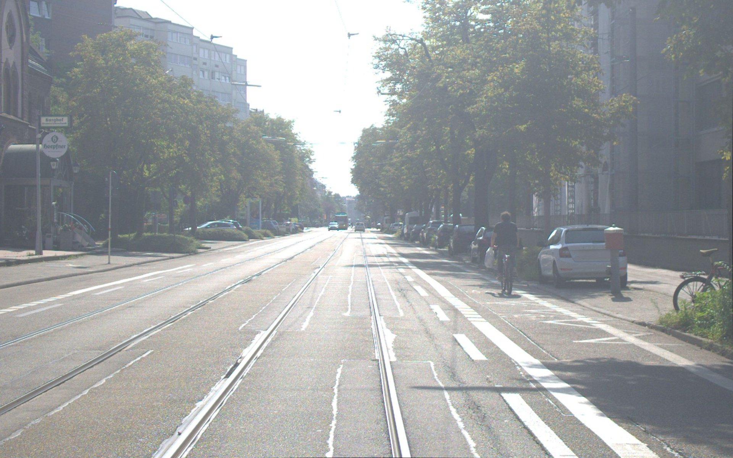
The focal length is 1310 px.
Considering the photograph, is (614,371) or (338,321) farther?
(338,321)

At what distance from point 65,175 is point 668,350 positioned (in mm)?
40078

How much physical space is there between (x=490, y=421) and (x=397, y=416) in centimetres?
75

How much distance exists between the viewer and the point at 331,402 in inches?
429

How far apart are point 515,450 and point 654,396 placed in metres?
3.47

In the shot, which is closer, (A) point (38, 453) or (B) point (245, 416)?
(A) point (38, 453)

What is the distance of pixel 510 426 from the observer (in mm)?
9790

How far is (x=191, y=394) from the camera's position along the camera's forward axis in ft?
37.4

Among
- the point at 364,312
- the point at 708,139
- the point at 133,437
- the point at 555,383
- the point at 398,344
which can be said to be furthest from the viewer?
the point at 708,139

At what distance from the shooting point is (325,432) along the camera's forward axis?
30.6 feet

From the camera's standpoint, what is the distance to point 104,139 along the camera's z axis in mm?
61097

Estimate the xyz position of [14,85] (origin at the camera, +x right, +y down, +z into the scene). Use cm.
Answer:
(-1406, -554, 5265)

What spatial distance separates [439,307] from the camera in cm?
2222

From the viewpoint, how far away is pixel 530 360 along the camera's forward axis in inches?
559

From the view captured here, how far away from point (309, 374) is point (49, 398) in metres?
2.78

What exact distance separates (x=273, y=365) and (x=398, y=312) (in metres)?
7.83

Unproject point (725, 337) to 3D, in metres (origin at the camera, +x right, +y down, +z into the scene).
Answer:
(4.52, 1.41, 16.37)

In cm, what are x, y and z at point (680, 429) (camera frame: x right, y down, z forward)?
(236, 152, 973)

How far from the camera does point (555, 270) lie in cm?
3262

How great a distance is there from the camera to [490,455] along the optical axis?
333 inches

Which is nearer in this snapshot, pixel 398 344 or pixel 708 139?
pixel 398 344

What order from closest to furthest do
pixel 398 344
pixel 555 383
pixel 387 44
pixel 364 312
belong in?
1. pixel 555 383
2. pixel 398 344
3. pixel 364 312
4. pixel 387 44

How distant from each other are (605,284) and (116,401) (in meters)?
22.2
